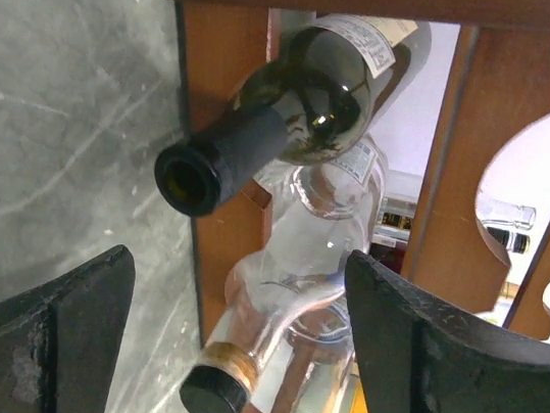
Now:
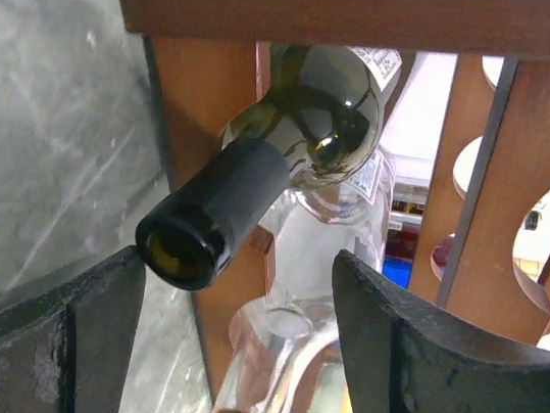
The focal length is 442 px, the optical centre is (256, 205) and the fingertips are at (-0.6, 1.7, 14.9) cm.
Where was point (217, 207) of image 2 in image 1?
[226, 145]
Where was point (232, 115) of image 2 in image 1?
[243, 79]
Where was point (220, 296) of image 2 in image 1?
[219, 251]
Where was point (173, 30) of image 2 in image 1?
out of view
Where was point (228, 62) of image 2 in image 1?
[243, 29]
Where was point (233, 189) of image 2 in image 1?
[240, 136]
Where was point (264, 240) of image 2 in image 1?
[263, 197]
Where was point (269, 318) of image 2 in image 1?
[262, 288]
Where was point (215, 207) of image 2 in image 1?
[224, 144]
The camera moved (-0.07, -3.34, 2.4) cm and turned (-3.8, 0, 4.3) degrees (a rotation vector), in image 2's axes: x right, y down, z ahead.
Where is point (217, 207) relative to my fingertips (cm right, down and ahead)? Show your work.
In image 1: (226, 145)
Lens distortion: small
With the camera's turn undone = (226, 145) rotated by (3.8, 0, -4.3) degrees = (220, 117)
Disparity in y = 117 − 207 = -90 px
Pixels from centre = 117 − 205 = -88 px
Depth = (focal length × move down − pixels from centre × move ahead) / disparity = (442 × (-3.34) − (-88) × 2.4) / (-90) = (-1476.28 − (-211.2)) / (-90) = -1265.08 / (-90) = 14.1 cm
Right of the camera = (x − centre x) × depth / focal length = (217 − 256) × 14.1 / 442 = -1.2 cm
Down from the camera = (y − centre y) × depth / focal length = (207 − 205) × 14.1 / 442 = 0.1 cm
From the fingertips = (right, down, depth) − fingertips = (-1.2, 0.1, 14.1) − (-0.6, 1.7, 14.9) = (-0.6, -1.6, -0.8) cm
Would the fingertips close on that exact spot? maybe
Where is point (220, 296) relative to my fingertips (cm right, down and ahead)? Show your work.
In image 1: (219, 251)
Lens distortion: small
With the camera's turn undone = (219, 251) rotated by (3.8, 0, -4.3) degrees = (222, 224)
Disparity in y = 224 − 296 = -72 px
Pixels from centre = 224 − 205 = 19 px
Depth = (focal length × move down − pixels from centre × move ahead) / disparity = (442 × (-3.34) − 19 × 2.4) / (-72) = (-1476.28 − 45.6) / (-72) = -1521.88 / (-72) = 21.1 cm
Right of the camera = (x − centre x) × depth / focal length = (220 − 256) × 21.1 / 442 = -1.7 cm
Down from the camera = (y − centre y) × depth / focal length = (296 − 205) × 21.1 / 442 = 4.3 cm
From the fingertips = (right, down, depth) − fingertips = (-1.7, 4.3, 21.1) − (-0.6, 1.7, 14.9) = (-1.1, 2.6, 6.2) cm
Would the fingertips close on that exact spot? no
